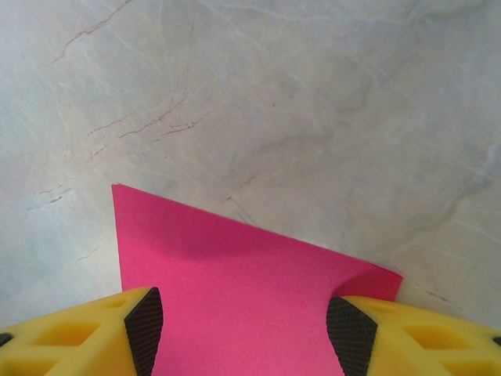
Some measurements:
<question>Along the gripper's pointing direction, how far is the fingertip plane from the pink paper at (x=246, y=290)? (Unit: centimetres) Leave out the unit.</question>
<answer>0.7</answer>
